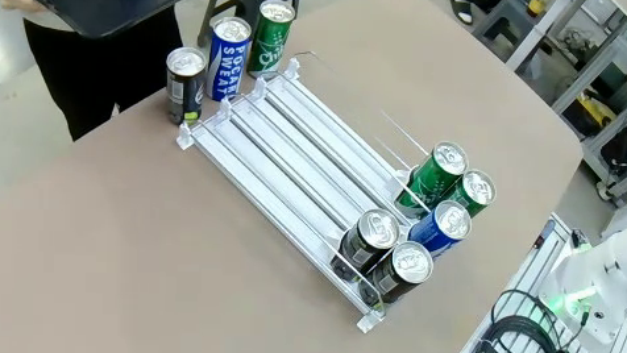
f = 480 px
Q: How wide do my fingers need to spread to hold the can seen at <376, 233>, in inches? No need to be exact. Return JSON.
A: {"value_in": 2}
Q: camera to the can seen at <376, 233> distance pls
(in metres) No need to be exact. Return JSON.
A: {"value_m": 0.54}
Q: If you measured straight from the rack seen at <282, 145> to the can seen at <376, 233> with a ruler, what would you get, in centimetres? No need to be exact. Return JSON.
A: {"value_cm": 24}
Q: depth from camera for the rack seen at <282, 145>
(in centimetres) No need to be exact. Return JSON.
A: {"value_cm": 70}
